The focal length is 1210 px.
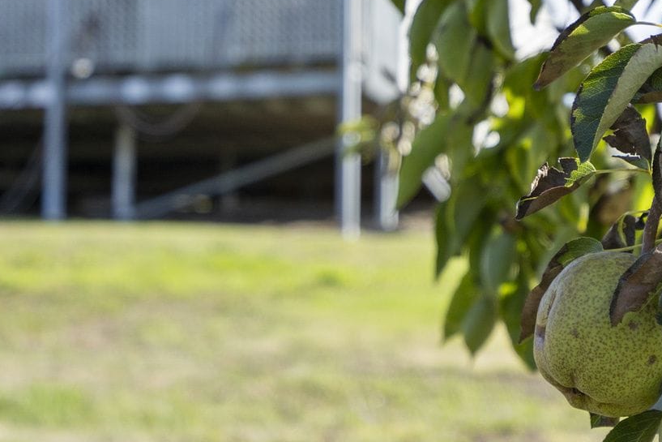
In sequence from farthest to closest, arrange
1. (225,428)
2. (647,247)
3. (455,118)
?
(225,428) → (455,118) → (647,247)

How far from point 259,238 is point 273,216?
11.4 ft

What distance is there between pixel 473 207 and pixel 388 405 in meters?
4.86

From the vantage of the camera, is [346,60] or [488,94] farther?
[346,60]

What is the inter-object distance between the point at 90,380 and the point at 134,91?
31.1ft

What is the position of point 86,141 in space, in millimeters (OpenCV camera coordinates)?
(-3889, -1266, 19694)

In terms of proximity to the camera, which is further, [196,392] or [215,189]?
[215,189]

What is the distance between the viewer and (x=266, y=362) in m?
7.95

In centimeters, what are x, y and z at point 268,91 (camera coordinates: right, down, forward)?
(-80, -168, 1585)

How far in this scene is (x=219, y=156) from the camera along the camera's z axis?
19660 millimetres

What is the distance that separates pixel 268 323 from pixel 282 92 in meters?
7.10

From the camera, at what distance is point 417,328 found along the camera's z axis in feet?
30.0

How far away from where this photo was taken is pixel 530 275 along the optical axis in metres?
2.37

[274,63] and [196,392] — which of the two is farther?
[274,63]

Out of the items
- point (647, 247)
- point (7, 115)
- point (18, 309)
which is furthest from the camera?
point (7, 115)

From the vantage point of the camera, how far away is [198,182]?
1975cm

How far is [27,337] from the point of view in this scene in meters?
8.65

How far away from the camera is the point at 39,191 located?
2011cm

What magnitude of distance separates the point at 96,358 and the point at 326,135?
10.2 meters

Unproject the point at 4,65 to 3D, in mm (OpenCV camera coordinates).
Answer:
(-4599, -2199, 17541)

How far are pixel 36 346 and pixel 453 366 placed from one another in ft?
9.32

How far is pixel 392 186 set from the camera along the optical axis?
13.4 meters

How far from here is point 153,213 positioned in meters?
17.6
